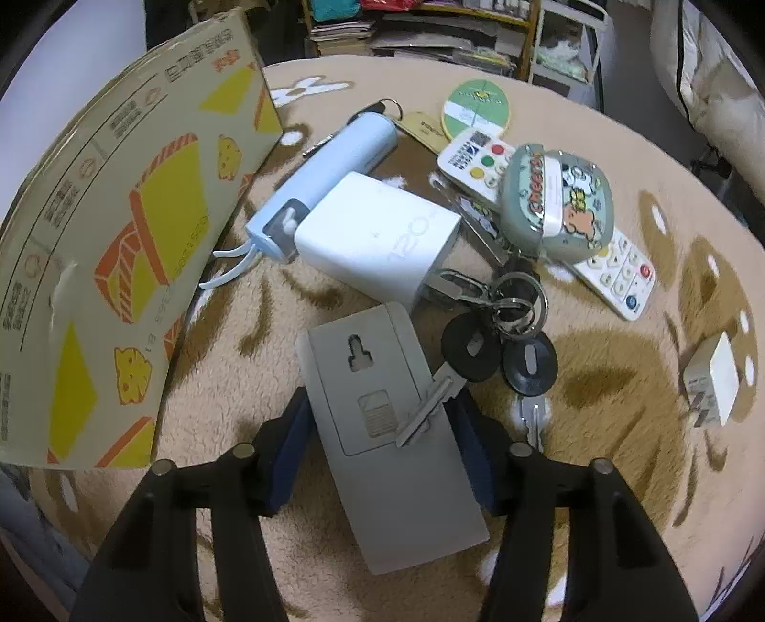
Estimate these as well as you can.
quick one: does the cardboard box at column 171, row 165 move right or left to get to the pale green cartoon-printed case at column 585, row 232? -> Right.
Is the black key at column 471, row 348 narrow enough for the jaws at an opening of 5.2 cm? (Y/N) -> Y.
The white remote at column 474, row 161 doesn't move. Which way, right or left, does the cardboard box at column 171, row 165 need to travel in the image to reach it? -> Right.
